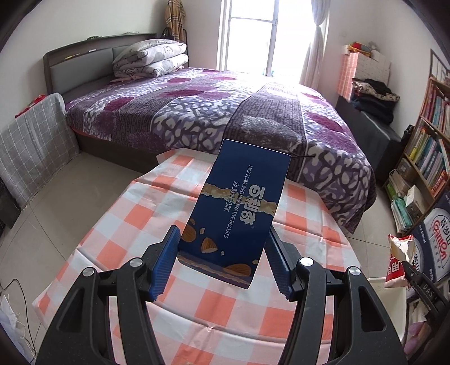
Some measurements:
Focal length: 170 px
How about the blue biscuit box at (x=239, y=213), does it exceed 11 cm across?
No
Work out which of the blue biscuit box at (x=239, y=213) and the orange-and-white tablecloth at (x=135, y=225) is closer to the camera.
The blue biscuit box
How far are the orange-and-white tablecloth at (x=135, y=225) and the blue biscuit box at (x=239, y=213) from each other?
Around 312 mm
